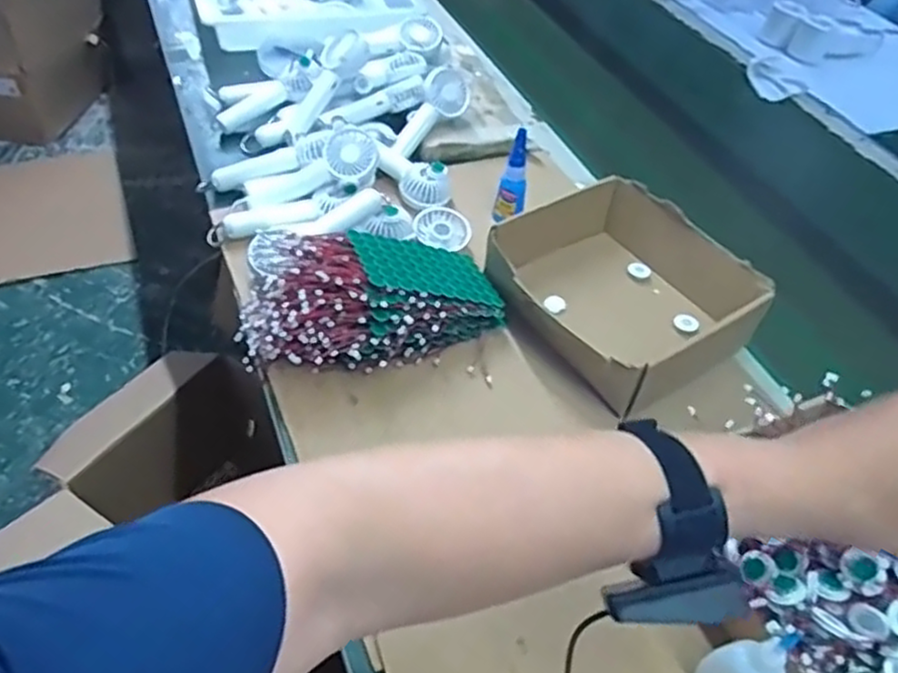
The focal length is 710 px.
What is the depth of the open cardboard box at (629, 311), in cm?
66.7
